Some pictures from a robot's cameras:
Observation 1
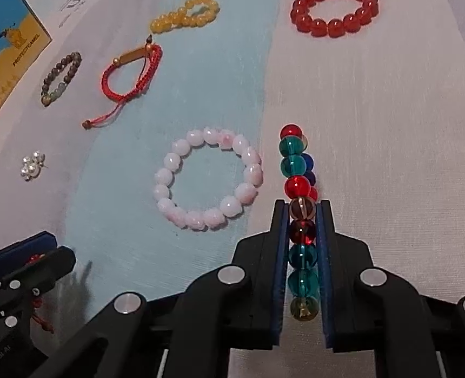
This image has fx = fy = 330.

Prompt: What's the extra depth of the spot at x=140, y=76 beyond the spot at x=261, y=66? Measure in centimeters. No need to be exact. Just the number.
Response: 4

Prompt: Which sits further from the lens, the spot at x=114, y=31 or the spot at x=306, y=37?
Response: spot at x=114, y=31

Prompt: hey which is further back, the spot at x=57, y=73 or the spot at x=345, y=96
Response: spot at x=57, y=73

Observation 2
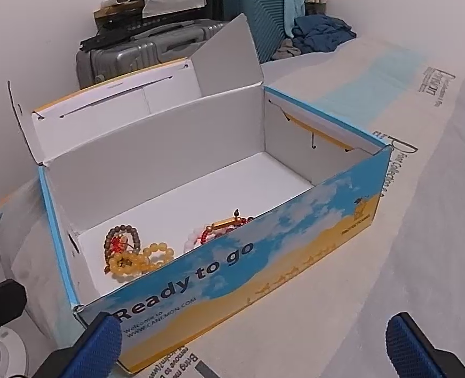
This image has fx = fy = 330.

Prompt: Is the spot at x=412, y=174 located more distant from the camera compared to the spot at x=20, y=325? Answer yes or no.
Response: no

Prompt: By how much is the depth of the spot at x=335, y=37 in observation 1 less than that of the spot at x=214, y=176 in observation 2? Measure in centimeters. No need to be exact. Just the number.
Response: 27

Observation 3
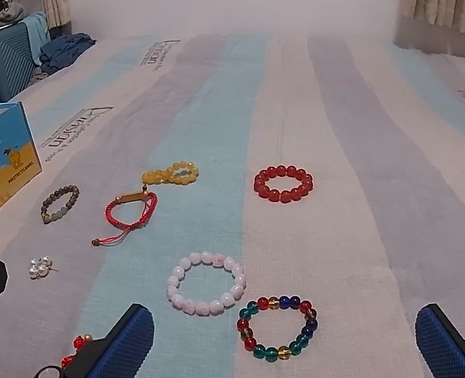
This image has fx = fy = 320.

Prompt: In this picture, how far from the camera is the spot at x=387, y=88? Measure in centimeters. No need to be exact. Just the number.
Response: 77

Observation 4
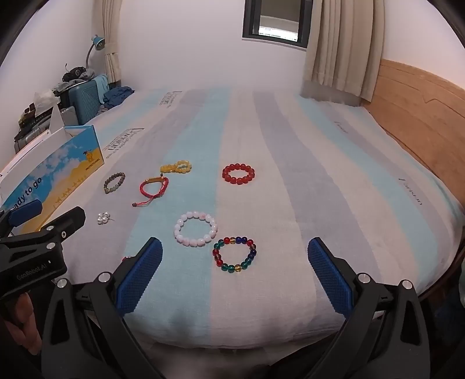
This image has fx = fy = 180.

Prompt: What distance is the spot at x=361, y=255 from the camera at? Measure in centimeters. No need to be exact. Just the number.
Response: 25

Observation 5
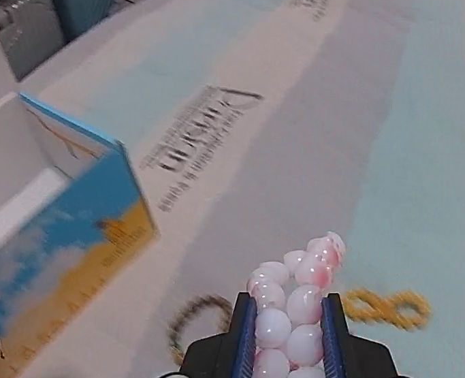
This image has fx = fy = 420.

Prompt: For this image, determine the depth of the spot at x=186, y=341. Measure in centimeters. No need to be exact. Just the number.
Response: 33

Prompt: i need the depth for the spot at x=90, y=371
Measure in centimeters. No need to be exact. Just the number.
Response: 32

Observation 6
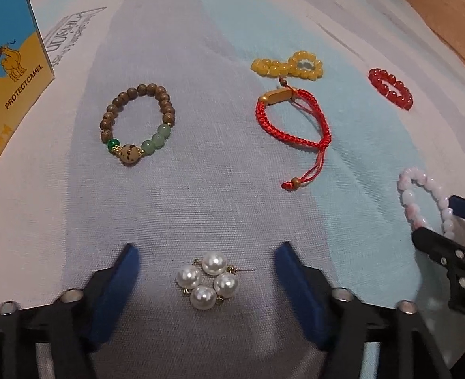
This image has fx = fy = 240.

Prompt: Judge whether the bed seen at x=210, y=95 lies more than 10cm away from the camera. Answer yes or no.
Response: yes

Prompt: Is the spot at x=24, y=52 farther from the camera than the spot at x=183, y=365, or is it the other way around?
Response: spot at x=24, y=52

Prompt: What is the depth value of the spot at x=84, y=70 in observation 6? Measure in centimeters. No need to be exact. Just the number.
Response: 18

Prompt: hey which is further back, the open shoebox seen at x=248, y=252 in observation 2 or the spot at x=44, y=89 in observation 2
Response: spot at x=44, y=89 in observation 2

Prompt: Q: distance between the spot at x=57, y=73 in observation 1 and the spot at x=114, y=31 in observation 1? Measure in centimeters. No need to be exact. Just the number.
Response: 8

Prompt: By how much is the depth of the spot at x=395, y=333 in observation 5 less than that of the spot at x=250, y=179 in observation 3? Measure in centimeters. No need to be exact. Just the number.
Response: 10

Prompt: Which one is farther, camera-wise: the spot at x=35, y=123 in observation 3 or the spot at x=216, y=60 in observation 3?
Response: spot at x=216, y=60 in observation 3

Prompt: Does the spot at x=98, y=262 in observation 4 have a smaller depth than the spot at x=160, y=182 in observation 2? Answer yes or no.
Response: yes

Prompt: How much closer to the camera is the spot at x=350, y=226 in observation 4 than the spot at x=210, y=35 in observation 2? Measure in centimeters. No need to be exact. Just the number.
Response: 58

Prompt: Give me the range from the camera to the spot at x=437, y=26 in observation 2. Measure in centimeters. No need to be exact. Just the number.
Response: 93

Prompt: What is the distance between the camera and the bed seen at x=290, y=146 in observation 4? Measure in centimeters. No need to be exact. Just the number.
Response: 56

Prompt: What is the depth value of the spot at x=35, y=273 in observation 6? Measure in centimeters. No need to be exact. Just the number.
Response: 9

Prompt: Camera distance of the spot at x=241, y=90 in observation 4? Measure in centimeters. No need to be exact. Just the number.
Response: 111

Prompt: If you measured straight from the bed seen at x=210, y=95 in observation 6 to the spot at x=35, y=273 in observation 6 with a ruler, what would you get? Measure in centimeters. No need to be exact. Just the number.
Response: 16

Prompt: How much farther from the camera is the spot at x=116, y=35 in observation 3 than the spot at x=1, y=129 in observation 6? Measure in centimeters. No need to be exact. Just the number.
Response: 114

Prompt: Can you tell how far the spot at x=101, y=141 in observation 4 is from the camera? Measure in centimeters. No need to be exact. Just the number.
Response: 53

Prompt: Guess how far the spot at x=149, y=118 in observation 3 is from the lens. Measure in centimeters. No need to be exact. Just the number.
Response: 62

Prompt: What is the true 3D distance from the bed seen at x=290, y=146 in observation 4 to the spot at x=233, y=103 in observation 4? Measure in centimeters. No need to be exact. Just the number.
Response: 52

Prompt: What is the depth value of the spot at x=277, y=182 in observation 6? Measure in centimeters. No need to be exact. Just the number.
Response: 14

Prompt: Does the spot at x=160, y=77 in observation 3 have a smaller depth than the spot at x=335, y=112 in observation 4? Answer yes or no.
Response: yes

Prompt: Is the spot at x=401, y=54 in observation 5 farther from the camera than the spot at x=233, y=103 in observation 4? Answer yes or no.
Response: no

